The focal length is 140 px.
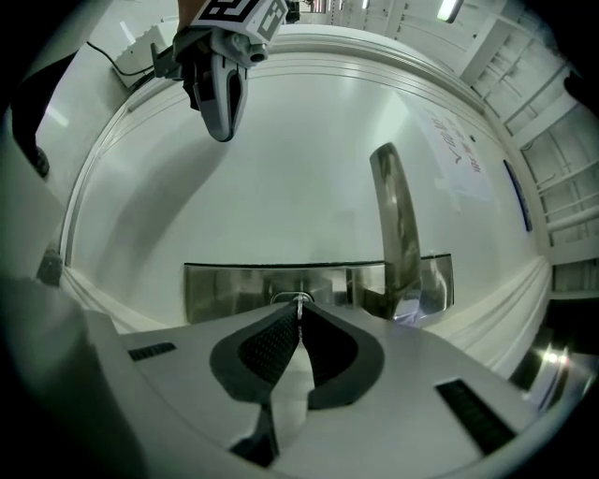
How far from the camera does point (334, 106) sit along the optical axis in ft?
0.616

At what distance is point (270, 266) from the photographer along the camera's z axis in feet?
0.453

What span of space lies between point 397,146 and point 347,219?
157 millimetres

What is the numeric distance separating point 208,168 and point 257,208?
0.103 m

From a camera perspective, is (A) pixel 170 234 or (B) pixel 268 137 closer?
(A) pixel 170 234

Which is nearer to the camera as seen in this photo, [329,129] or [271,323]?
[271,323]

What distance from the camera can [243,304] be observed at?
0.122m

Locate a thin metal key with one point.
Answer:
[299, 302]

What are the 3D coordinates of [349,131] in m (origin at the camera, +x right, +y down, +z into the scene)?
(0.072, -0.156, 0.176)

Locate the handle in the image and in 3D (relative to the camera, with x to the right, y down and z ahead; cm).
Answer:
(400, 225), at (6.2, -0.7, 7.8)

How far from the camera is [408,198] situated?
0.251 feet

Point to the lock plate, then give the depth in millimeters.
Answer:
(235, 291), 125 millimeters

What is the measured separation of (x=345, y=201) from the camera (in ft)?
0.502

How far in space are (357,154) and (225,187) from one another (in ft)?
0.579

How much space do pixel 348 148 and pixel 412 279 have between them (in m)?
0.177

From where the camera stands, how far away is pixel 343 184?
0.157m

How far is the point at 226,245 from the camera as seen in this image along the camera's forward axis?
0.144 m

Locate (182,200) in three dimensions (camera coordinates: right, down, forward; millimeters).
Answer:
(-161, -49, 157)

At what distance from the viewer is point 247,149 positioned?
171mm

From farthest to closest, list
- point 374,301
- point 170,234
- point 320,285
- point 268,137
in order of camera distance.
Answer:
1. point 268,137
2. point 170,234
3. point 320,285
4. point 374,301
